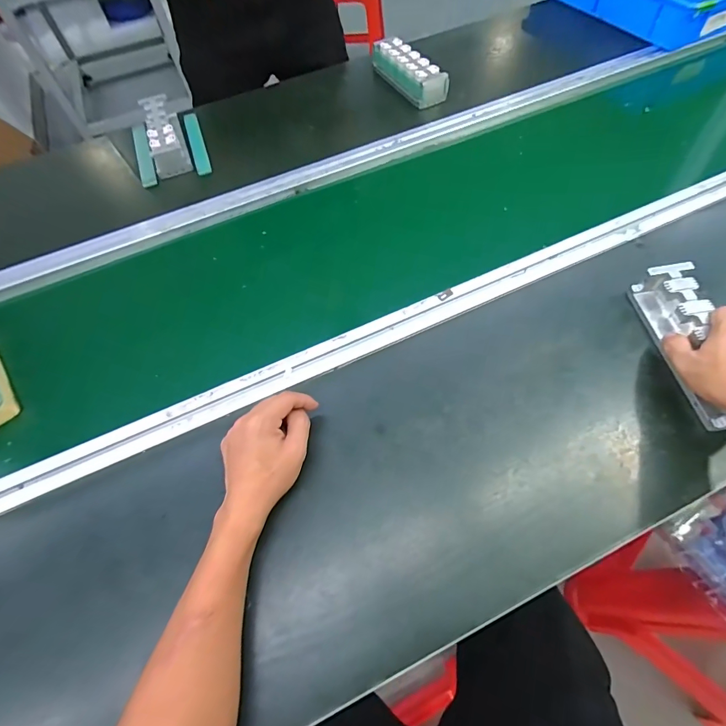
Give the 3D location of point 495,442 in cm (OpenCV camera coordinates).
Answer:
(14.3, 8.6, 42.6)

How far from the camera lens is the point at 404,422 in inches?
17.22

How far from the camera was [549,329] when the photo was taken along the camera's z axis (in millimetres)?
489

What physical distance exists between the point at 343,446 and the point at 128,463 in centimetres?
24.1

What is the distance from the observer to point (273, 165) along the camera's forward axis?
80.7 centimetres

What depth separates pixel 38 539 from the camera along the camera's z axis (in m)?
0.408

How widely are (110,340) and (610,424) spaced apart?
673mm

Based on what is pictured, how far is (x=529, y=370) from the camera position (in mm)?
461

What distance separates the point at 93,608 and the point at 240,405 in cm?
23.9

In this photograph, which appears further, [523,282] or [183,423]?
[523,282]

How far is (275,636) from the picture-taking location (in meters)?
0.362

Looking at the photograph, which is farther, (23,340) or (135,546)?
(23,340)

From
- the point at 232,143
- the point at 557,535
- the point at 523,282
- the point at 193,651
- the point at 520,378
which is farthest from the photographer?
the point at 232,143

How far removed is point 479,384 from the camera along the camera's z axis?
18.01 inches

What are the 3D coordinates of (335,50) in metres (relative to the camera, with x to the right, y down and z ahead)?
(-0.063, -0.723, 0.915)

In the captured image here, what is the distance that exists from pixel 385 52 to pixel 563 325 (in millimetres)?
668

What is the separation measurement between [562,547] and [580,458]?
92mm

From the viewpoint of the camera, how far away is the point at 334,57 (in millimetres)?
924

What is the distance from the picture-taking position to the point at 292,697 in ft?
1.110

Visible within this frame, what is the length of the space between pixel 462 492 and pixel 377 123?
0.896 metres

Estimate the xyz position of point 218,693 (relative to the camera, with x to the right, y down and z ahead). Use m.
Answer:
(-0.110, 0.251, 0.301)

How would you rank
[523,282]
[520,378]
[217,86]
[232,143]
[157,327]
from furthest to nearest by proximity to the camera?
[217,86] > [232,143] > [157,327] > [523,282] > [520,378]

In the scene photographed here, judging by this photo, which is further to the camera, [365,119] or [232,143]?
[365,119]
